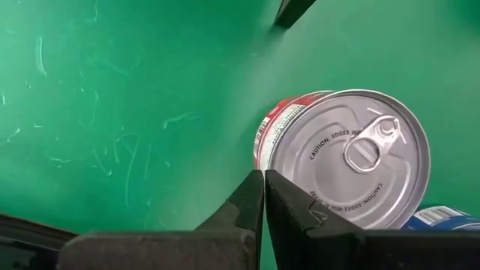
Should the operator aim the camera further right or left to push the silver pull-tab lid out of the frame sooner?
left

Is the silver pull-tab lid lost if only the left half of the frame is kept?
yes

